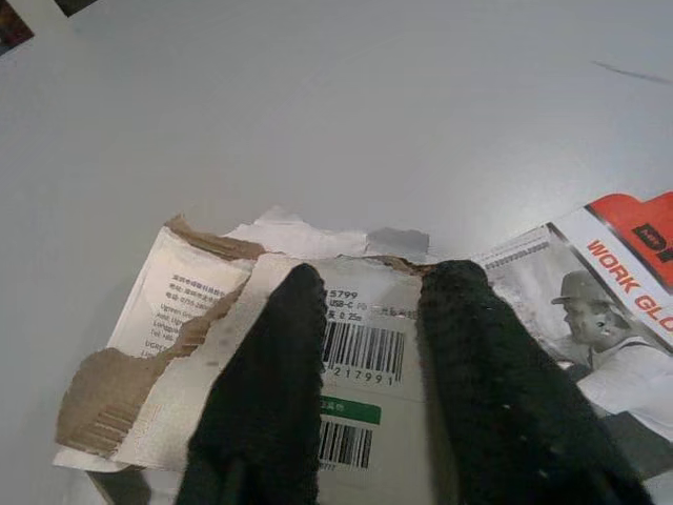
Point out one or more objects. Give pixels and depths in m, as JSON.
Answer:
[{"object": "barcode label", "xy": [363, 352], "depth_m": 0.101}]

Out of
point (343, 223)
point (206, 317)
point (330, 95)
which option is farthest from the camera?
point (330, 95)

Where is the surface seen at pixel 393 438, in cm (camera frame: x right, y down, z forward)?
(1.2, 3.9, 9.0)

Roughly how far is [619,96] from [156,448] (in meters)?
0.206

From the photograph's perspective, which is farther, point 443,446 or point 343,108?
point 343,108

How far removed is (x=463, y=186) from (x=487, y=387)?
111 millimetres

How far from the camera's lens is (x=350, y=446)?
91mm

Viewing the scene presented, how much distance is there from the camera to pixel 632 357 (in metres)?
0.104

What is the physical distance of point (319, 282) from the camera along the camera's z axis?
0.104m

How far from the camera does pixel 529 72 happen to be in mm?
194

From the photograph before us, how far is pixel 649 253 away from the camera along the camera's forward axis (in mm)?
116

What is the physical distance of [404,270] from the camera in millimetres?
112

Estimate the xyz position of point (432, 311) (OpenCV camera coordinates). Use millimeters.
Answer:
(22, 13, 96)

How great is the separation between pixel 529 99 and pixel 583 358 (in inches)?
4.77

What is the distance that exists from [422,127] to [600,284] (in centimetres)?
10.3

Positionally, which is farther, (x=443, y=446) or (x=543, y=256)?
(x=543, y=256)

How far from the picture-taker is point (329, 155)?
194mm

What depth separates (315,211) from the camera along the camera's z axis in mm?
174
